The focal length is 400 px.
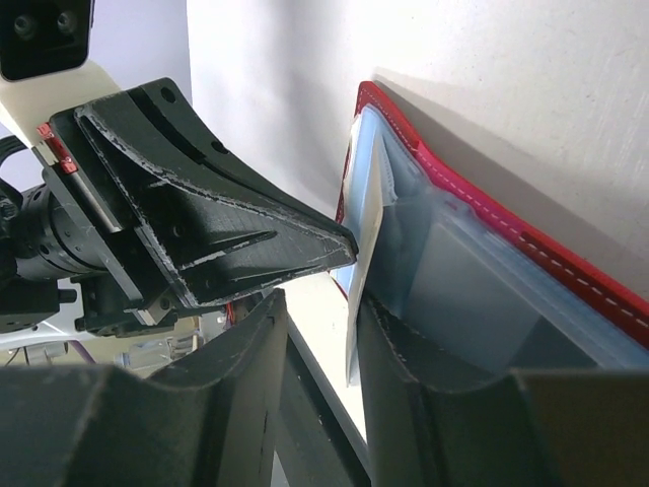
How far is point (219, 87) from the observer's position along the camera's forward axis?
416 millimetres

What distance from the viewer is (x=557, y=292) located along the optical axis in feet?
0.315

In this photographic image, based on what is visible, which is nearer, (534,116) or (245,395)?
(245,395)

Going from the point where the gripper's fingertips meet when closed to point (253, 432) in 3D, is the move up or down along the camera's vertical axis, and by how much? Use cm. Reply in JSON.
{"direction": "down", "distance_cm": 2.2}

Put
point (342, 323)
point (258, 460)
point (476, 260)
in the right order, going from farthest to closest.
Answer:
point (342, 323), point (476, 260), point (258, 460)

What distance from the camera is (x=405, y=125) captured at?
142mm

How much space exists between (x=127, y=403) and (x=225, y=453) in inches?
1.18

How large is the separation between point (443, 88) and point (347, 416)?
18.5cm

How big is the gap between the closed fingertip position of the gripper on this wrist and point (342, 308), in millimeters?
72

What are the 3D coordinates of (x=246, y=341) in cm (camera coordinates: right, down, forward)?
(-1.8, 2.2, 9.2)

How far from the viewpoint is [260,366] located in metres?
0.093

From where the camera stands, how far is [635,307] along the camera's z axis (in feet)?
0.273

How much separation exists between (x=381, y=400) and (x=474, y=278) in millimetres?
45

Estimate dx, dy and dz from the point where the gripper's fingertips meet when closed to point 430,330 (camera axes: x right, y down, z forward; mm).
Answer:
(37, 10, -15)

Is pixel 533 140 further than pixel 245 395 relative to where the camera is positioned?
Yes

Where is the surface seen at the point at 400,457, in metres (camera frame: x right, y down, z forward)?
(0.014, 0.039, 0.073)

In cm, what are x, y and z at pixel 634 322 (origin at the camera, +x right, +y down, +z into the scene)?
(6.6, 1.6, 8.3)

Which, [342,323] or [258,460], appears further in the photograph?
[342,323]

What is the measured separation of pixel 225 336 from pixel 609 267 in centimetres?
9.3

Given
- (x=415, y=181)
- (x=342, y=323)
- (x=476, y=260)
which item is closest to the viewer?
(x=476, y=260)

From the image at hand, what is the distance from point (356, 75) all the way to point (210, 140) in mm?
73

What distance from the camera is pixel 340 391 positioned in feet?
0.773

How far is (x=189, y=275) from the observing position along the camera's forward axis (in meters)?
0.184

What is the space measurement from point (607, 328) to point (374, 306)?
5.8 centimetres

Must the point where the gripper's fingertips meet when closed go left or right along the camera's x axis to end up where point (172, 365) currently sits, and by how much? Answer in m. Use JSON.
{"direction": "left", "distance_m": 0.029}

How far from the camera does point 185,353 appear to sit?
84.5cm

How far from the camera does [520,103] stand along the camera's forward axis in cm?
10.8
